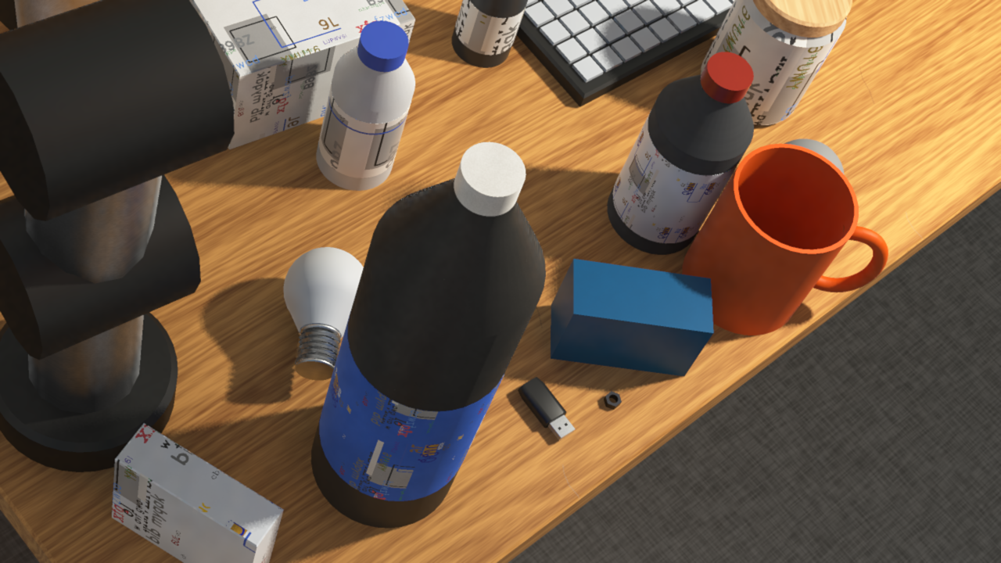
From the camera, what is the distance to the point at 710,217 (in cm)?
107.5

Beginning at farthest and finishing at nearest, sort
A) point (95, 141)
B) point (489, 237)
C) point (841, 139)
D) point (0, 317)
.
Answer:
point (841, 139), point (0, 317), point (489, 237), point (95, 141)

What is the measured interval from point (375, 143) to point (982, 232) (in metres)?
1.603

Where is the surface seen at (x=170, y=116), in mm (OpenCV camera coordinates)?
(-141, -70, 700)

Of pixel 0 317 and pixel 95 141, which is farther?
pixel 0 317

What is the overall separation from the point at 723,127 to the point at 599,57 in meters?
0.186

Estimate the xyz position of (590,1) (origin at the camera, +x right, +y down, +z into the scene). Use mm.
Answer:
(66, -207, 1211)

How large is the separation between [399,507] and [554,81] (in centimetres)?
37.4

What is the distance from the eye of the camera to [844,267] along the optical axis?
3.782 ft

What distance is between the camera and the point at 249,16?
104.9 cm

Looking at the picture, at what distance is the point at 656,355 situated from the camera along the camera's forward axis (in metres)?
1.053

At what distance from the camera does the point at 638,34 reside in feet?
3.941

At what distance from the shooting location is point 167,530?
2.988 feet

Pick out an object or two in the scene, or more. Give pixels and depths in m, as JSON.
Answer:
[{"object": "block", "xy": [630, 317], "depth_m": 1.020}, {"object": "bottle", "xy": [367, 109], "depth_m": 1.020}]

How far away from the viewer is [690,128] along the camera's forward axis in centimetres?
102.3

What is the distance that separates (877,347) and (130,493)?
1.570 metres

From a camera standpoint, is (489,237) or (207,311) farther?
(207,311)

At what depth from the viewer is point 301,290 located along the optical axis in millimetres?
995
